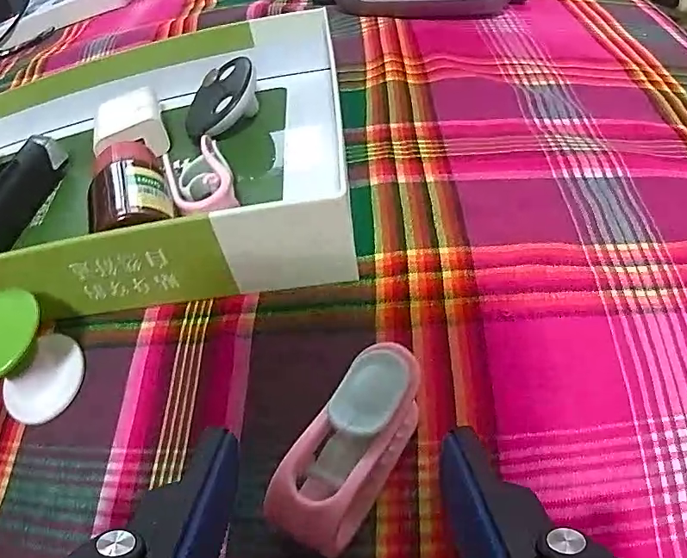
In this picture, how far from the camera is pixel (409, 189)? Round it. Write numbers in words.
nineteen centimetres
Depth of pixel (138, 38) from the viewer? Round it. Write numbers in words.
thirty-three centimetres
What's the camera's distance to pixel (402, 501)? Round it. Write numbers in words.
twelve centimetres
